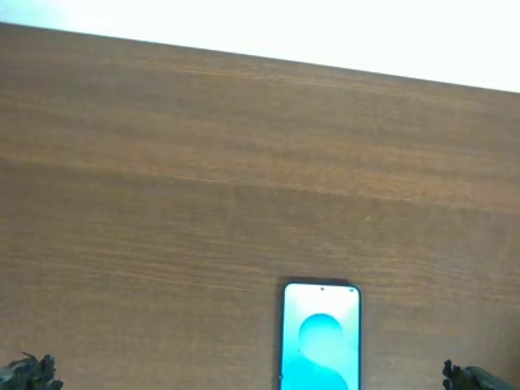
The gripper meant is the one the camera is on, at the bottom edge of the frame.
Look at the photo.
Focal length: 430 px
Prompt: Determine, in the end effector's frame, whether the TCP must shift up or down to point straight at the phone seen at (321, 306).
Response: The gripper should go down.

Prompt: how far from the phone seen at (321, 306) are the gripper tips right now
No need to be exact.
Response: 317 millimetres away.

